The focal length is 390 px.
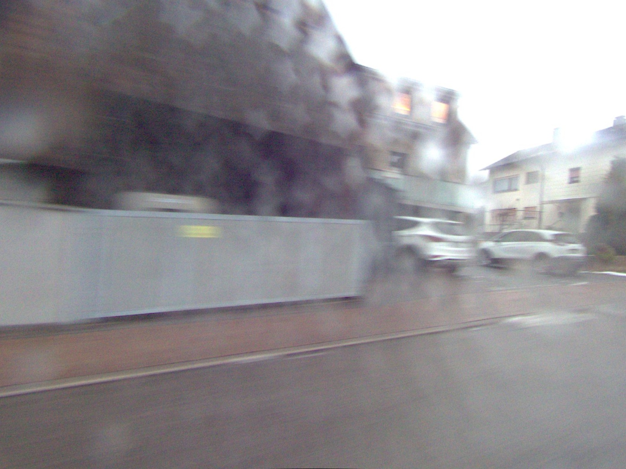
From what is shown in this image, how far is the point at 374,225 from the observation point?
9552 mm

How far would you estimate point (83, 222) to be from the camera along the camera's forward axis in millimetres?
5819

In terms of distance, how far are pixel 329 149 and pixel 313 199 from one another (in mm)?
1486

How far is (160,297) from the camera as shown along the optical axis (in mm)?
6369

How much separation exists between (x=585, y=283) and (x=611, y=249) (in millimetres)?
7011

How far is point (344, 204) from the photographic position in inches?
348

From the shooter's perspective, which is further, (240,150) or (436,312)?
(240,150)

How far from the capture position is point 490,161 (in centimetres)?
3383

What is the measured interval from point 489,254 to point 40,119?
606 inches

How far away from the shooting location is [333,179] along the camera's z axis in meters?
9.34

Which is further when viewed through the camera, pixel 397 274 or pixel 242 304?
pixel 397 274

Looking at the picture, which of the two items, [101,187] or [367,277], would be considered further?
[101,187]

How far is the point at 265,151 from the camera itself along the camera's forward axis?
422 inches

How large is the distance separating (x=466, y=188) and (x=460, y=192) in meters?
0.39

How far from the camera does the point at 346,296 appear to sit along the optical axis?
845cm

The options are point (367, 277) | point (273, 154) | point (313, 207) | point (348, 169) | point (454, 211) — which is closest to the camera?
point (348, 169)

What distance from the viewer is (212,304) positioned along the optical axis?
684 centimetres

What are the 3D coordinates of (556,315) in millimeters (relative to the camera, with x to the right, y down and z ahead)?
(4736, 1504, 7399)

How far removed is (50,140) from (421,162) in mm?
16443

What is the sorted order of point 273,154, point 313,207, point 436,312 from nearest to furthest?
point 436,312 → point 313,207 → point 273,154

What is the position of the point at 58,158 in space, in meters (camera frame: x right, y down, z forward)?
(-3.78, -1.09, 5.78)

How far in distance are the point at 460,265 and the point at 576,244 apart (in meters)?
5.67

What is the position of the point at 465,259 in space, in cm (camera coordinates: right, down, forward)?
(454, 71, 1137)
